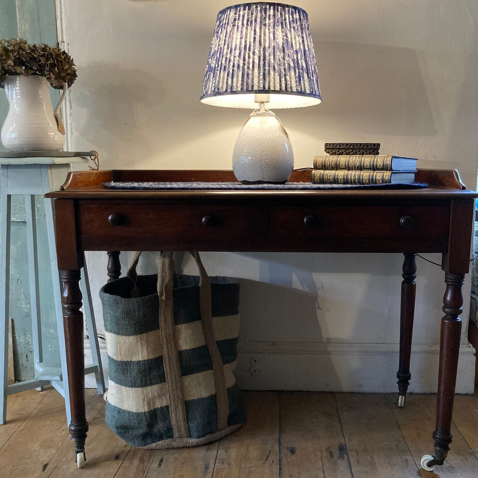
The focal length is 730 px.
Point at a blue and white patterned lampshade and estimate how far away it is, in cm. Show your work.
Pixel: (262, 58)
Edge pixels: (206, 65), (312, 51)
Size in pixels = √((312 − 206)² + (65 − 51)²) = 107 px
Actual size ≈ 28.6 cm
Depth = focal length × actual size / size in pixels = 730 × 28.6 / 107 = 195.1 cm
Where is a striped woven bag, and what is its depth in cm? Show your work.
Pixel: (171, 356)
Edge pixels: (167, 253), (175, 447)
Size in pixels = √((175 − 167)² + (447 − 253)²) = 194 px
Actual size ≈ 55.9 cm
Depth = focal length × actual size / size in pixels = 730 × 55.9 / 194 = 210.3 cm
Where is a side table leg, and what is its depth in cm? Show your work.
Pixel: (75, 360)
Edge pixels: (70, 271), (79, 466)
Size in pixels = √((79 − 70)² + (466 − 271)²) = 195 px
Actual size ≈ 52.8 cm
Depth = focal length × actual size / size in pixels = 730 × 52.8 / 195 = 197.7 cm
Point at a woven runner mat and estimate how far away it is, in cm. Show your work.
Pixel: (251, 186)
Edge pixels: (102, 183), (428, 186)
Size in pixels = √((428 − 102)² + (186 − 183)²) = 326 px
Actual size ≈ 88.1 cm
Depth = focal length × actual size / size in pixels = 730 × 88.1 / 326 = 197.3 cm
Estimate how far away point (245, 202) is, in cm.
188.9
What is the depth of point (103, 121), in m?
2.40
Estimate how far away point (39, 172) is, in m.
2.15
